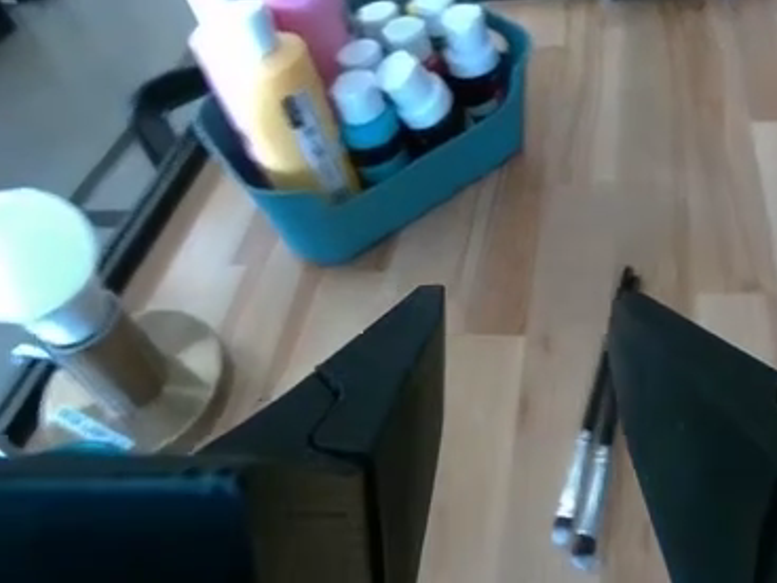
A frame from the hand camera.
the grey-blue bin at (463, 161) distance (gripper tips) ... 33.1 cm
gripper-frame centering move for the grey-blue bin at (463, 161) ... left: 1.5 cm, down: 6.3 cm
